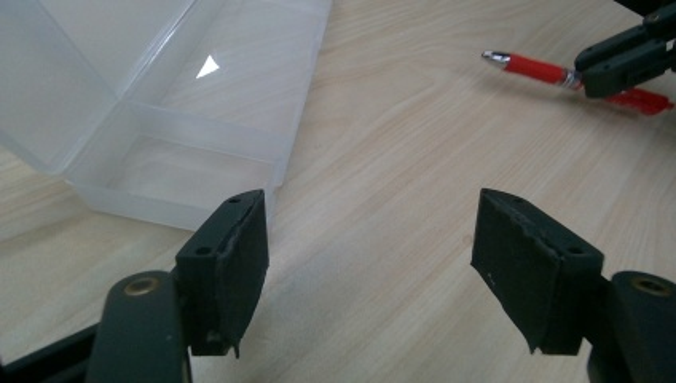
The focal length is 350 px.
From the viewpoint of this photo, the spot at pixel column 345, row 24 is 242 millimeters away.
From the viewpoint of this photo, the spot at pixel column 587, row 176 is 204 millimeters away.
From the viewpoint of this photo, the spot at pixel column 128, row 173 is 147 millimeters away.
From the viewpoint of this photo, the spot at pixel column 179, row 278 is 67 millimeters away.
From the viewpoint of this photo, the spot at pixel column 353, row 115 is 193 millimeters away.
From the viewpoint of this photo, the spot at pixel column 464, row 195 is 177 millimeters away.
